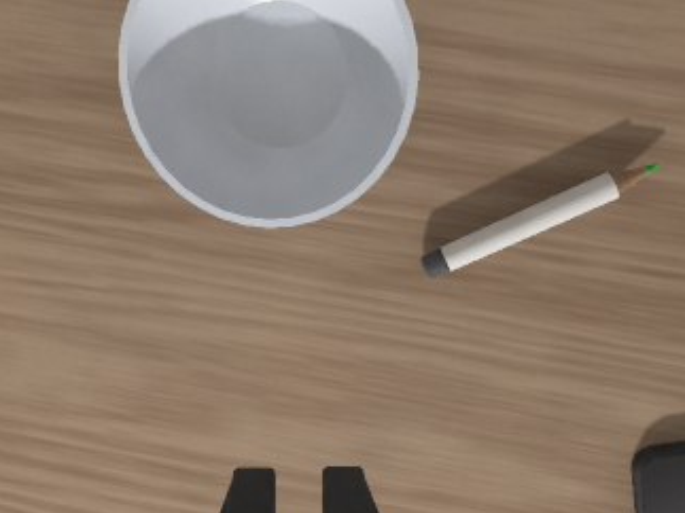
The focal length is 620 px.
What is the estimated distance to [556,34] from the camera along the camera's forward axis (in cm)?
22.5

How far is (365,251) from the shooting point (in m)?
0.253

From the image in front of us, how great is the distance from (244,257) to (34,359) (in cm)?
11.5

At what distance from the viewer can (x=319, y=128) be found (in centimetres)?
23.5

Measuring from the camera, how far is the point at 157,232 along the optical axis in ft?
0.839

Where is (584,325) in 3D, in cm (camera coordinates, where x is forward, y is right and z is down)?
(25.6, 9.6, 2.8)

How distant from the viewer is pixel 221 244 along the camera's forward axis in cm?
25.6

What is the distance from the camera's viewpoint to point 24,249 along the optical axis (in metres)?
0.262

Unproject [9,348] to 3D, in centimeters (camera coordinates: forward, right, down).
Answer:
(27.8, -15.5, 4.3)

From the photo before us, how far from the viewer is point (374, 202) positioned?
246mm

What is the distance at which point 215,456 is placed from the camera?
288 mm
